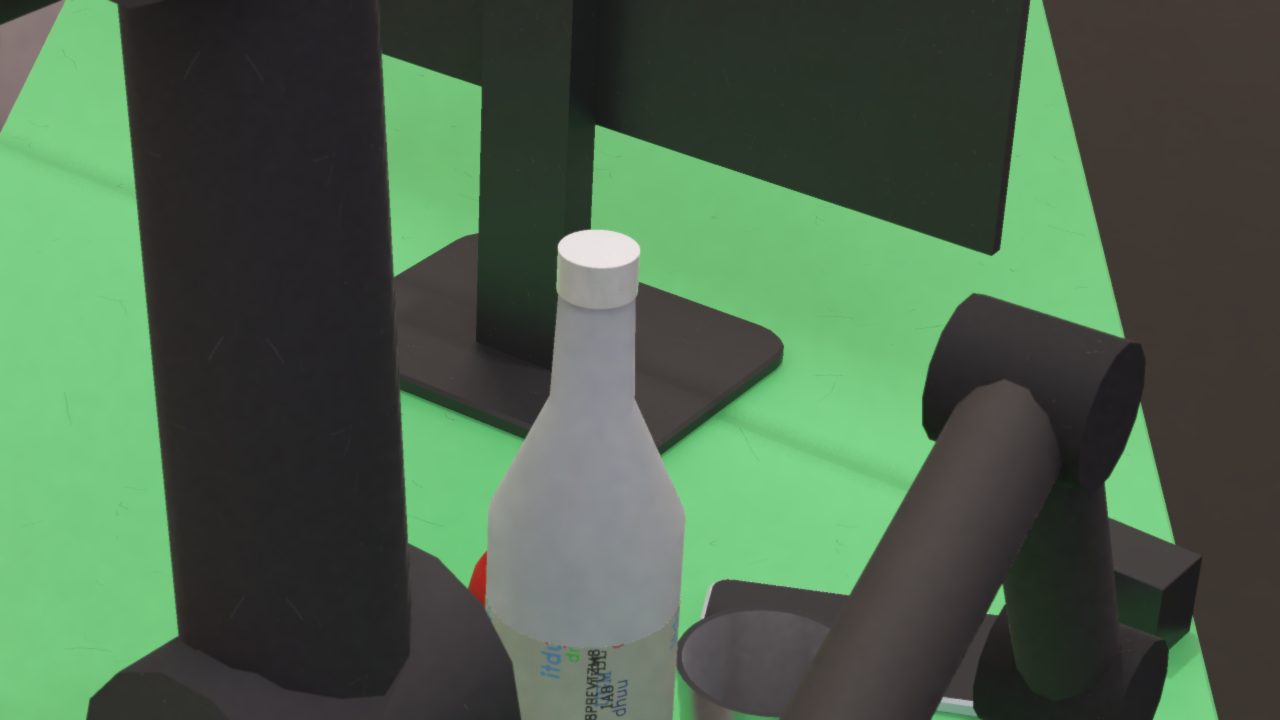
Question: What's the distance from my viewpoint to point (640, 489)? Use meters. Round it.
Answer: 1.1

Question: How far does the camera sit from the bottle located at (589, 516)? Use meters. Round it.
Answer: 1.1

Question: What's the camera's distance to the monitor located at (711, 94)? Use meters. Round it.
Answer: 1.5

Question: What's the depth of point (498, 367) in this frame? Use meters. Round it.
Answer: 1.6

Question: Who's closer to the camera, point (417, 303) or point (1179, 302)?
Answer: point (417, 303)

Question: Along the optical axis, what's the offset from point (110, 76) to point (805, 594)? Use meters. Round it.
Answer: -0.5

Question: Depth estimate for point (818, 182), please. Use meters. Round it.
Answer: 1.5

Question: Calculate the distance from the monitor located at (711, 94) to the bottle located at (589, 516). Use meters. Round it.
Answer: 0.4

